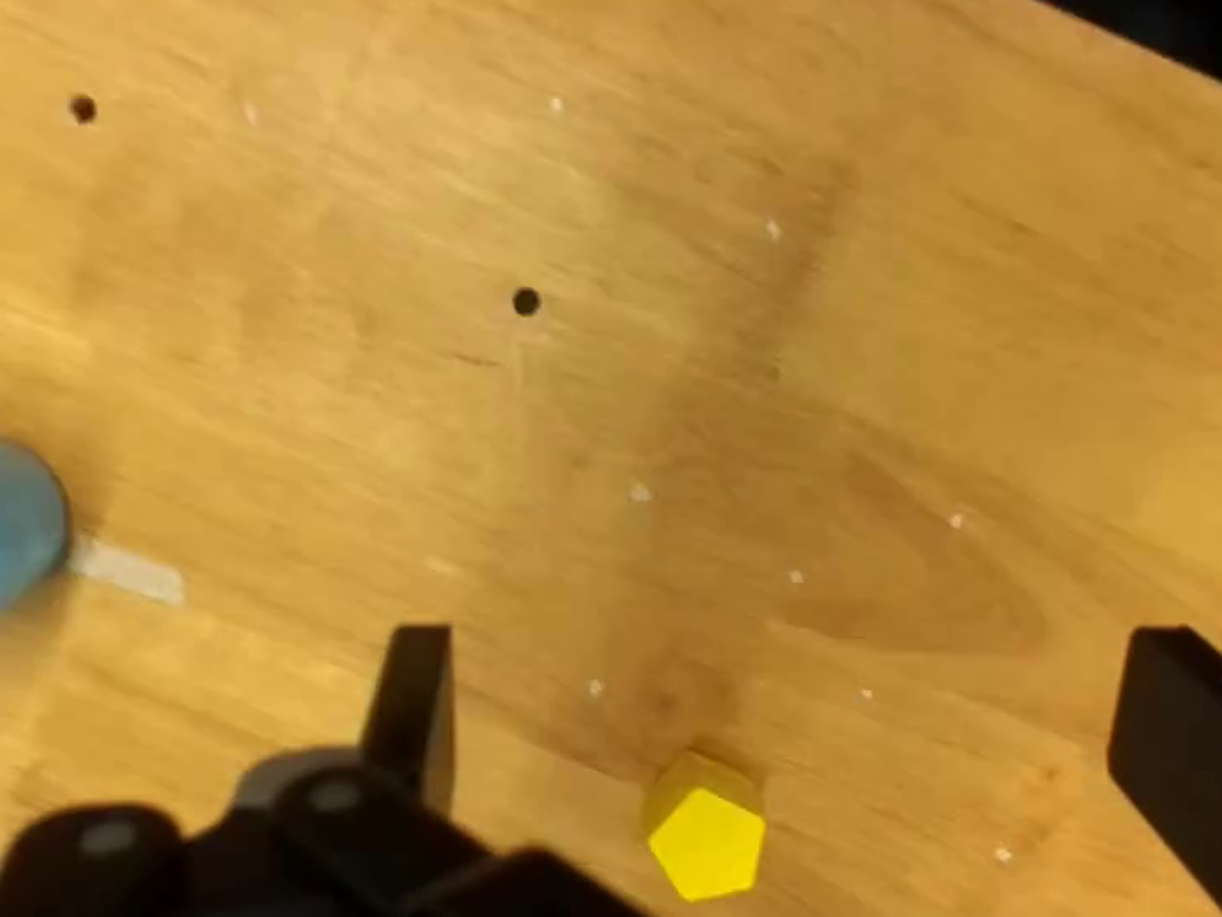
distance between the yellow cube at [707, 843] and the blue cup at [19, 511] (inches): 10
